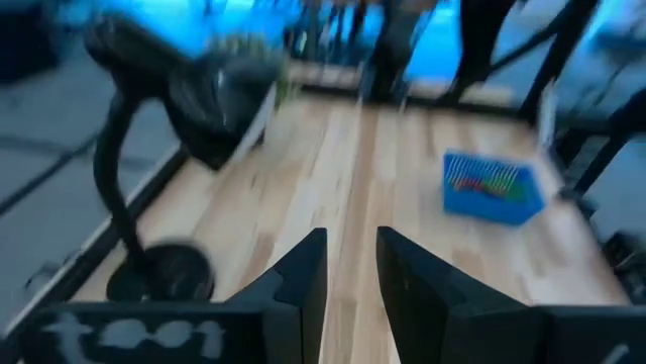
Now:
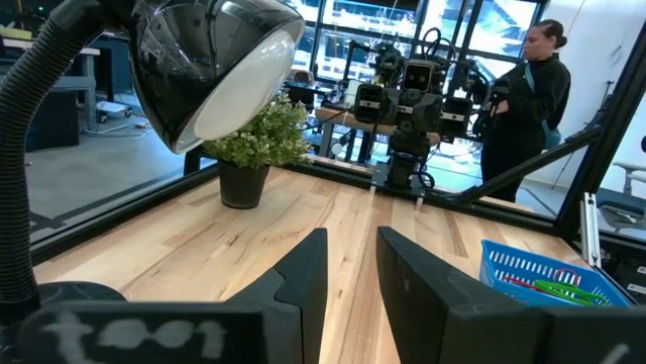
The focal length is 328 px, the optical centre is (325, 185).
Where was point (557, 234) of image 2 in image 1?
[524, 115]
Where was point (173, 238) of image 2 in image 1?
[209, 188]
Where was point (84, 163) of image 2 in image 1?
[76, 86]
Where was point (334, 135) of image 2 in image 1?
[321, 18]
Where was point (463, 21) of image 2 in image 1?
out of view
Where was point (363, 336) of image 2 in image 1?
[354, 239]
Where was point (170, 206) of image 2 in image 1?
hidden
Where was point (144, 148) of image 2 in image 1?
hidden
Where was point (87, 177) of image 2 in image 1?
[86, 102]
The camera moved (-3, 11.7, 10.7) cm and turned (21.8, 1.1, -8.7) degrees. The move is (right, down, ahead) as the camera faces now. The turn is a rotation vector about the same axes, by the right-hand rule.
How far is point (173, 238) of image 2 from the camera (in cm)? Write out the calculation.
In image 1: (209, 188)
Lens distortion: small
With the camera's turn undone = (209, 188) rotated by (-21.8, -1.1, 8.7) degrees = (184, 299)
Disparity in y = 299 - 238 = 61 px
Pixels from centre = 299 - 185 = 114 px
Depth = (focal length * move down - pixels from centre * move ahead) / disparity = (328 * 11.7 - 114 * 10.7) / 61 = (3837.6 - 1219.8) / 61 = 2617.8 / 61 = 42.9 cm
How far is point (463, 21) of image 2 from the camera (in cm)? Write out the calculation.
In image 1: out of view, so can't triangulate
Estimated depth ~ 416.7 cm
